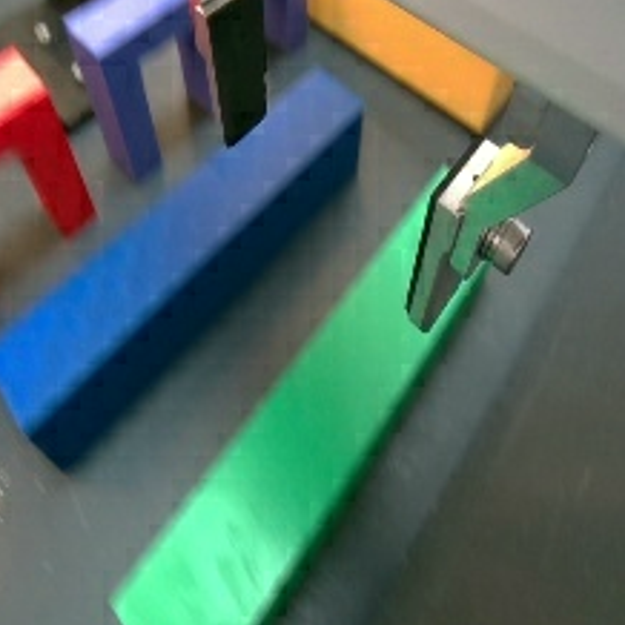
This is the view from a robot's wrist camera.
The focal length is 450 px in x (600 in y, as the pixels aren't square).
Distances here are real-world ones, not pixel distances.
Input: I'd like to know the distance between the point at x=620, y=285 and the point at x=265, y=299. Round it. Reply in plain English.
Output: The point at x=265, y=299 lies at a distance from the point at x=620, y=285 of about 17 cm.
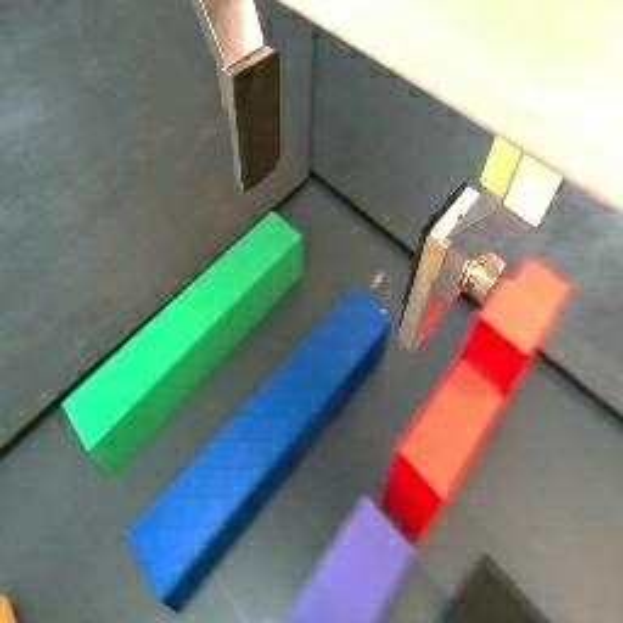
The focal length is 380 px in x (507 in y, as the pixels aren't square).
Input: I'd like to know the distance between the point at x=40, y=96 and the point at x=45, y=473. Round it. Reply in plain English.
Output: The point at x=45, y=473 lies at a distance from the point at x=40, y=96 of about 21 cm.
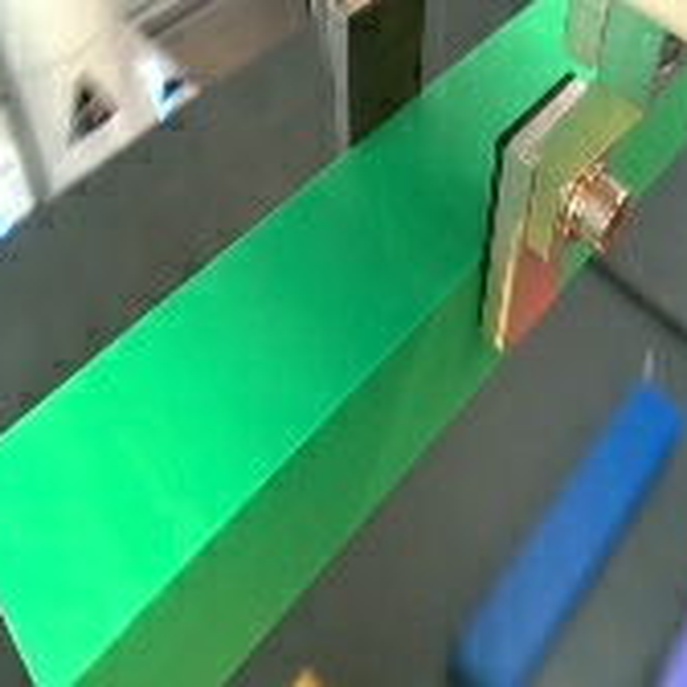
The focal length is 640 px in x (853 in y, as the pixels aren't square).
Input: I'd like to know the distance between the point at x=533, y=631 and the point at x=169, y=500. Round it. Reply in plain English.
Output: The point at x=169, y=500 lies at a distance from the point at x=533, y=631 of about 30 cm.
